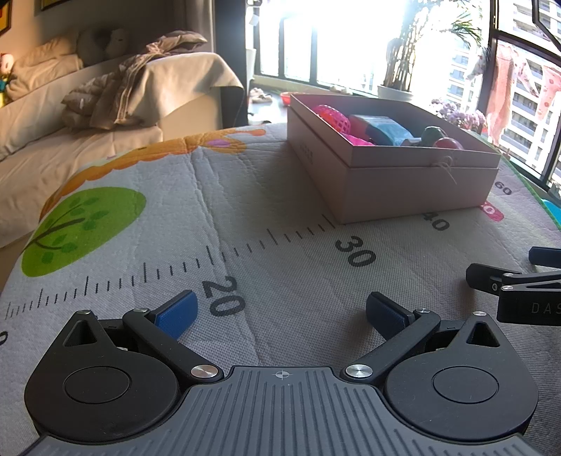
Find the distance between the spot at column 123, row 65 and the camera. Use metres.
0.676 m
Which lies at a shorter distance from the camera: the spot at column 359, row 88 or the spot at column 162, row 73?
the spot at column 162, row 73
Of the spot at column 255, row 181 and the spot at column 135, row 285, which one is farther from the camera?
the spot at column 255, row 181
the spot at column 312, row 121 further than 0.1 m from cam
yep
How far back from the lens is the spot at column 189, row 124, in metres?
0.785 m
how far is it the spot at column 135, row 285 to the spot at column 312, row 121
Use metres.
0.210 m
